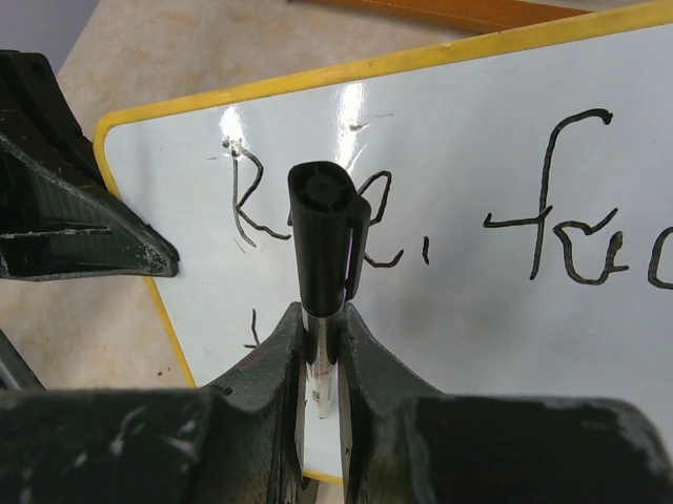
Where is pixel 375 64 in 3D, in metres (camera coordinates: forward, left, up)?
(0.127, -0.012, 0.059)

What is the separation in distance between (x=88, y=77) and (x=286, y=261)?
44.7 cm

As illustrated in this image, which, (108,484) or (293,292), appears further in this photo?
(293,292)

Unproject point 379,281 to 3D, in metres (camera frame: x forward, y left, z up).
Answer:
(0.162, -0.017, -0.010)

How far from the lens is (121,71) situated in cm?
44.6

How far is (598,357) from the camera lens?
0.14 metres

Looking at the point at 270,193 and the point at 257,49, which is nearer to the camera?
the point at 270,193

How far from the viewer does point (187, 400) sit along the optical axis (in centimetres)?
3.5

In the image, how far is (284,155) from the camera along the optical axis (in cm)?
15.4

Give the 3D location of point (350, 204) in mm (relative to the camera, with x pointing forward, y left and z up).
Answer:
(78, -3, 10)

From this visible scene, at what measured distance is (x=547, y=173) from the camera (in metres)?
0.12

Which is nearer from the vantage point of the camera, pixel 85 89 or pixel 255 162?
pixel 255 162

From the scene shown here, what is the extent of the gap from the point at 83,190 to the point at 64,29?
0.48 metres

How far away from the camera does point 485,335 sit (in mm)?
153

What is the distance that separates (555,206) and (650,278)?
36 mm

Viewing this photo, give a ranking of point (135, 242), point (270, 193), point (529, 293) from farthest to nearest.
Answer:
point (135, 242) → point (270, 193) → point (529, 293)

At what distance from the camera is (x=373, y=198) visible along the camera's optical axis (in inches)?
5.83

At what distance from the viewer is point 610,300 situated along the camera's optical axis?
0.430 feet

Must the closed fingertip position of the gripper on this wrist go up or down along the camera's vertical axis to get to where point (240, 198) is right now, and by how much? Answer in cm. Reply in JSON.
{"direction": "up", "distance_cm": 4.4}

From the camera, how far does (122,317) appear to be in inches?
14.10

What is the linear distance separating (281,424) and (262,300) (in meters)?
0.12

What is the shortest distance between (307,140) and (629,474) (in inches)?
5.28

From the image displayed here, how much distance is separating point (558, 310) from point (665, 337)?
31 mm

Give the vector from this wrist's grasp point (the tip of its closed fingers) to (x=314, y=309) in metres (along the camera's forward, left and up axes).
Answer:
(-0.045, 0.002, 0.007)

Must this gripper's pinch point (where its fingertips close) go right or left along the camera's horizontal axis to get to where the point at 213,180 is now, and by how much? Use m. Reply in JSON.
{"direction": "left", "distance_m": 0.047}

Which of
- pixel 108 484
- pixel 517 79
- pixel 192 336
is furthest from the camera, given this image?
pixel 192 336

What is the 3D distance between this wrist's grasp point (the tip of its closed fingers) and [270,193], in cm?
5.2
